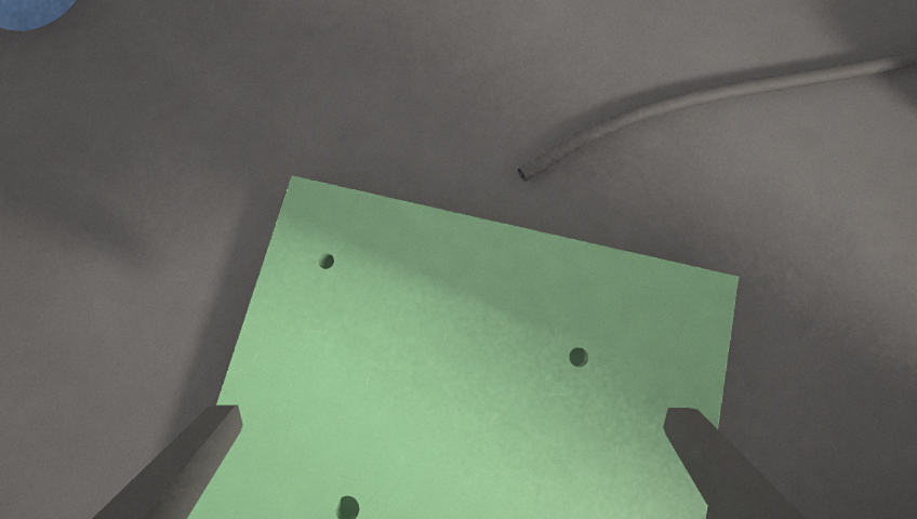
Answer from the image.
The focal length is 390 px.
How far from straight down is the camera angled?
10°.

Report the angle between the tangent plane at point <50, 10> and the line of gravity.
0°.

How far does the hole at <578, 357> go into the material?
5 mm.

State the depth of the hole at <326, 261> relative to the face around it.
6 mm.

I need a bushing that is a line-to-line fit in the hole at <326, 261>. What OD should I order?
5 mm.

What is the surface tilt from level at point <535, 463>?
0°.

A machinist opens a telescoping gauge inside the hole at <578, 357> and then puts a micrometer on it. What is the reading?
6 mm.

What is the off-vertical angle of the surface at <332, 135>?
90°.

